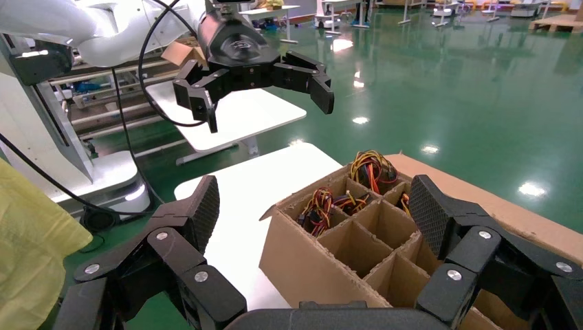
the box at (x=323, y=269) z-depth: 45 cm
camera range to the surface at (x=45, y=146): 149 cm
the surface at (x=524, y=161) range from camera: 210 cm
